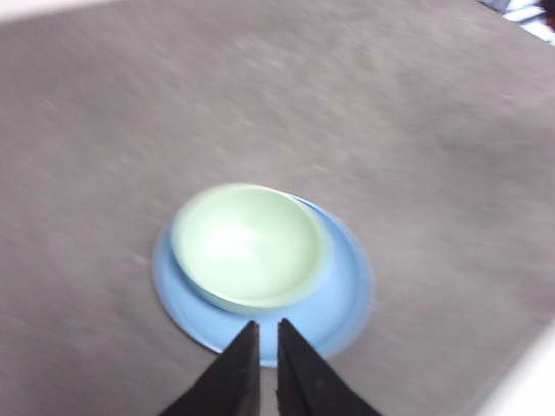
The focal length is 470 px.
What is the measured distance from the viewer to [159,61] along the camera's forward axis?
689 mm

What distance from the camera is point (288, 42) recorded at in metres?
0.780

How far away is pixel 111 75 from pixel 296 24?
342mm

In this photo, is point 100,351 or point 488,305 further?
point 488,305

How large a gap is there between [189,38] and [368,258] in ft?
1.526

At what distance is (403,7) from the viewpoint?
932 mm

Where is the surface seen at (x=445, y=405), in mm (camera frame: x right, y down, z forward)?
(144, 170, 402)

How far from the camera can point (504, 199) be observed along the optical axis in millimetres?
595

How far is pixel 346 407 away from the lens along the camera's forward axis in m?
0.079

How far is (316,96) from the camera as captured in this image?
0.690 metres

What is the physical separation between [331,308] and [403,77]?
46.1 cm

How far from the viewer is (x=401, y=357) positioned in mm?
427

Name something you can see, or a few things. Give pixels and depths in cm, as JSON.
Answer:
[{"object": "green bowl", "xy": [249, 245], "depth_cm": 48.8}, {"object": "blue plate", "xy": [345, 293], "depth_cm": 45.9}]

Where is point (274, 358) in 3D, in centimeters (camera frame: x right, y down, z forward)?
(-0.3, 13.3, 40.7)

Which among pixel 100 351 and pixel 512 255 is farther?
pixel 512 255

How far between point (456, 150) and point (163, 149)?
393mm

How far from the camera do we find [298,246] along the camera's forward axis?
47.3 centimetres

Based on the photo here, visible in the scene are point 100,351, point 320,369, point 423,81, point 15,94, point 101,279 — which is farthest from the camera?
point 423,81
